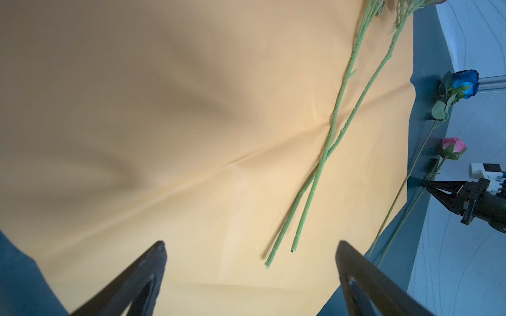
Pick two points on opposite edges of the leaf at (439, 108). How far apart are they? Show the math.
True size ≈ 4.6 cm
Edges: (439, 100), (439, 119)
Size in pixels = 119 − 100 = 19 px
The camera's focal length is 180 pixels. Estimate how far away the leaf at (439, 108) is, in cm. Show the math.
Depth = focal length × true size / size in pixels = 180 × 4.6 / 19 = 43.6 cm
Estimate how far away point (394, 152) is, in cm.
35.9
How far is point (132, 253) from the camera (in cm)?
13.0
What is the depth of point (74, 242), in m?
0.11
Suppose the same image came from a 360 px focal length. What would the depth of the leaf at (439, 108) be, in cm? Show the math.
Depth = focal length × true size / size in pixels = 360 × 4.6 / 19 = 87.2 cm
